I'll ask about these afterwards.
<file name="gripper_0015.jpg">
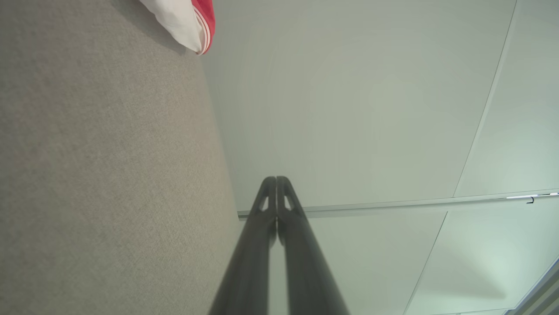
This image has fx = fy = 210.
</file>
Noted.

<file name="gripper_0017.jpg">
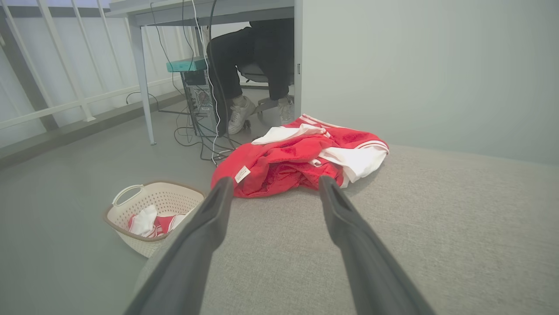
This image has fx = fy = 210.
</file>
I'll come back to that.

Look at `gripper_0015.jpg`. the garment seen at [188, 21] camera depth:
21.5 cm
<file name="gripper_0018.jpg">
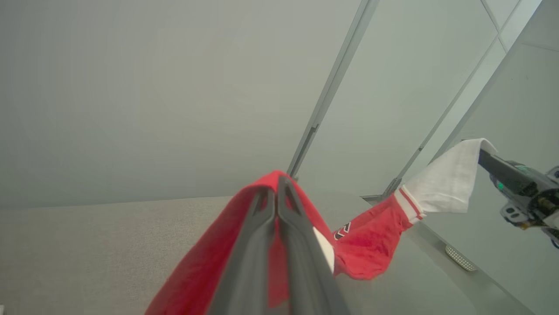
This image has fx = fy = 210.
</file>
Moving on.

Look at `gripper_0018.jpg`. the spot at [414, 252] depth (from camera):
60.1 cm
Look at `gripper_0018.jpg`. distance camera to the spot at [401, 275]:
50.2 cm
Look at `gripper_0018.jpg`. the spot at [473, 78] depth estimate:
126.4 cm
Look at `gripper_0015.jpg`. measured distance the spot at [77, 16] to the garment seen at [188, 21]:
9.8 cm
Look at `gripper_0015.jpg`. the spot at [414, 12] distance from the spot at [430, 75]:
14.7 cm
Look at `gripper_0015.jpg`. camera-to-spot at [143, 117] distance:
20.1 cm
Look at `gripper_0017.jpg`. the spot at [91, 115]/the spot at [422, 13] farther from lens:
The spot at [91, 115]
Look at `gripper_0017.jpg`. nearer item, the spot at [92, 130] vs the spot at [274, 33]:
The spot at [274, 33]
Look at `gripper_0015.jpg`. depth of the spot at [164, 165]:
23.2 cm
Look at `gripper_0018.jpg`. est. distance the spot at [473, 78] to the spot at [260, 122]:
139.5 cm
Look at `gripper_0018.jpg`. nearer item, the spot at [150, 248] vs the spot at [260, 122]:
The spot at [150, 248]
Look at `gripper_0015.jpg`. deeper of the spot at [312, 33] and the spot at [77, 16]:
The spot at [312, 33]
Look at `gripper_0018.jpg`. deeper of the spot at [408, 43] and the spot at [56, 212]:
The spot at [408, 43]
